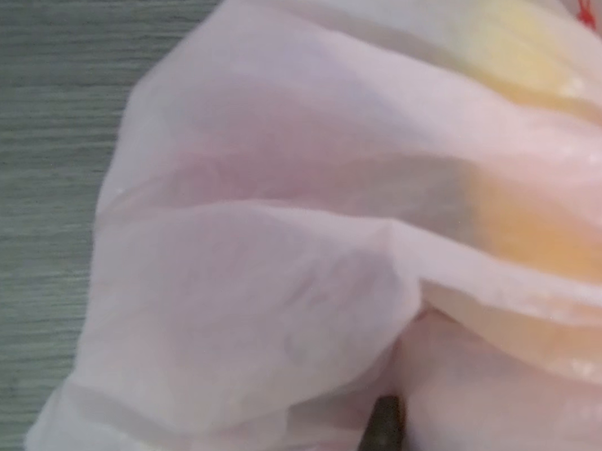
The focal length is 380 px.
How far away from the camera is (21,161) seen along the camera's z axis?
190 mm

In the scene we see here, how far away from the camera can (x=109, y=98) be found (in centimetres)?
17.9

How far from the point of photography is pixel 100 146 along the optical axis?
0.183m

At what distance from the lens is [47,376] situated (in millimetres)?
205

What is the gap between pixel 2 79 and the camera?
185 mm

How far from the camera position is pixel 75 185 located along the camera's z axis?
188 millimetres

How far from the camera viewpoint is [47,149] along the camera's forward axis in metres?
0.187

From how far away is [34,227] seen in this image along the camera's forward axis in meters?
0.194

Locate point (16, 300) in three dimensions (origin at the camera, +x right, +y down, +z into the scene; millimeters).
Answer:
(-114, 29, 201)

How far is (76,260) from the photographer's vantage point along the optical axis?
19.3cm
